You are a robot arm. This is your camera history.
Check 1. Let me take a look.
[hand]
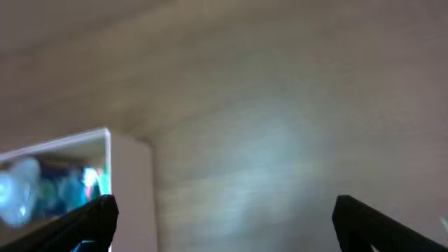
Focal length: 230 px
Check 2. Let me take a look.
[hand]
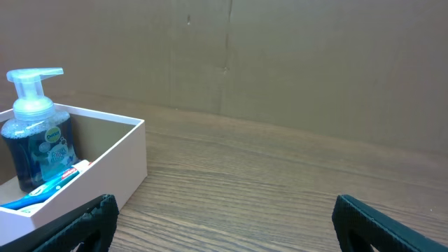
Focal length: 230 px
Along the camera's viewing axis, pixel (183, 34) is 56.2 centimetres out.
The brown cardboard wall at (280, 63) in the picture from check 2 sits 55.0 centimetres from the camera.
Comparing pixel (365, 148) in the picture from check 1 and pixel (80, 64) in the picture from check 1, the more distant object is pixel (80, 64) in the picture from check 1.
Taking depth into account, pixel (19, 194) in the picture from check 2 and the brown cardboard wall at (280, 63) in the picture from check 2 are 54.6 centimetres apart.
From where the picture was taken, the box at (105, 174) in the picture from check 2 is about 25.9 centimetres away.
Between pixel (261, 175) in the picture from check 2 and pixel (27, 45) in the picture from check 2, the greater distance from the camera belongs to pixel (27, 45) in the picture from check 2.
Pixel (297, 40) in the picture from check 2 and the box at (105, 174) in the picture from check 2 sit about 47.7 centimetres from each other.
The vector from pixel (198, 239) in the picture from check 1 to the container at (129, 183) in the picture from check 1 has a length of 12.3 centimetres.
